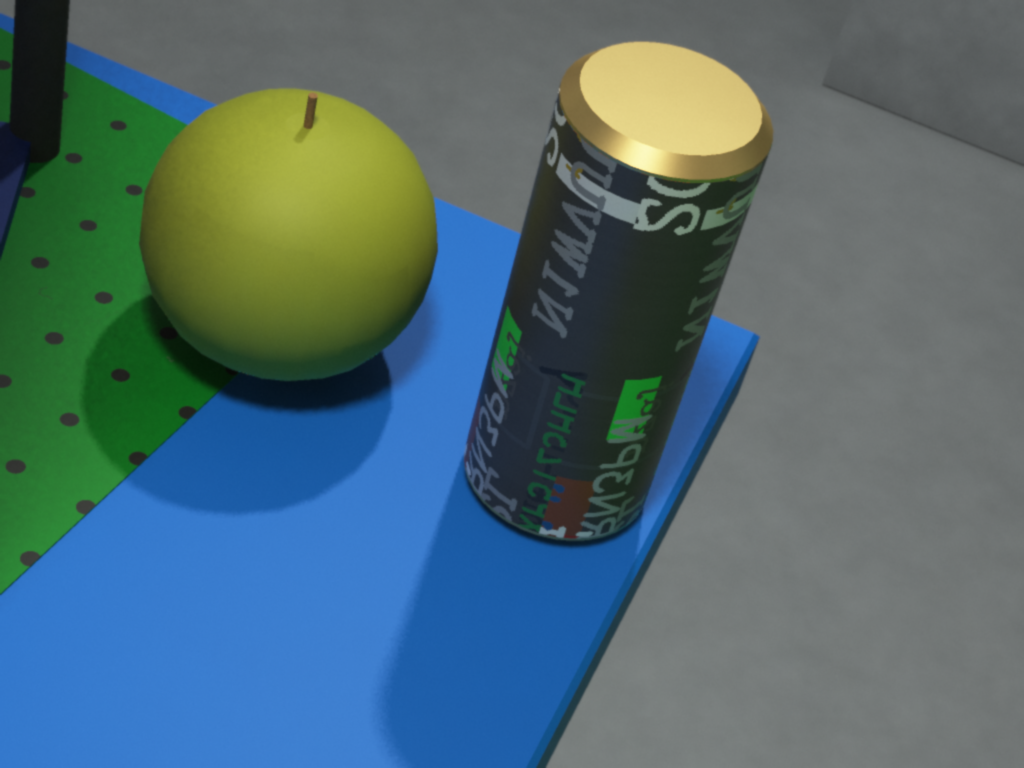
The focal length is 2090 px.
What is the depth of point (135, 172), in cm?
65.1
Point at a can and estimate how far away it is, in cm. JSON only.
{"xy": [613, 285], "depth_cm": 50.7}
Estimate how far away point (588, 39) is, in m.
2.39
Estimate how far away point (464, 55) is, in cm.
231.8
